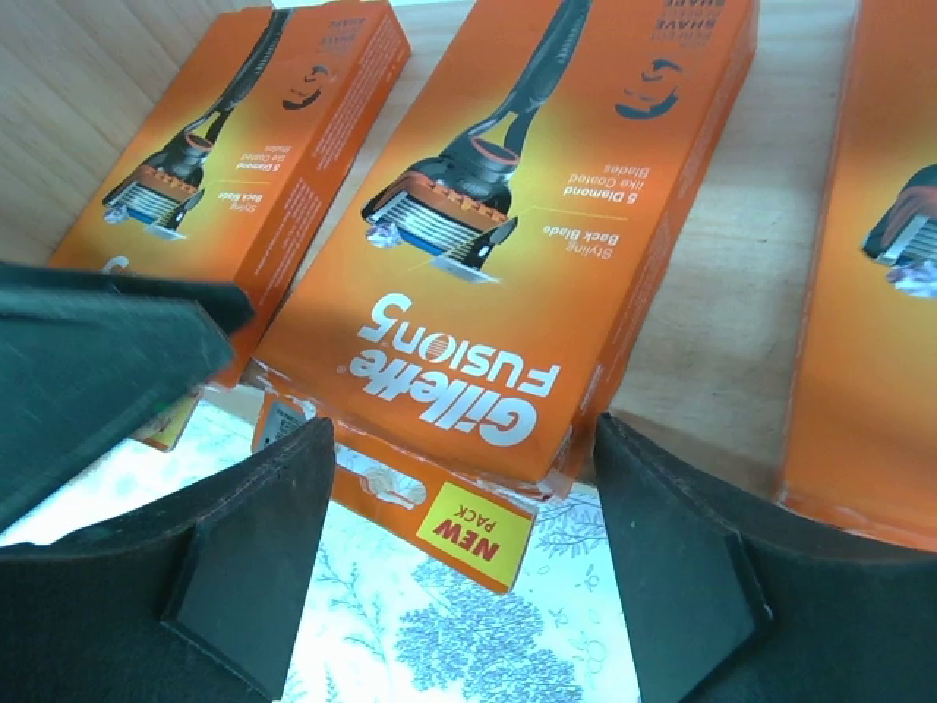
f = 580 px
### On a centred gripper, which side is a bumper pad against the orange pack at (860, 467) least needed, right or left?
left

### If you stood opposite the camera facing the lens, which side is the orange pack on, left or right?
left

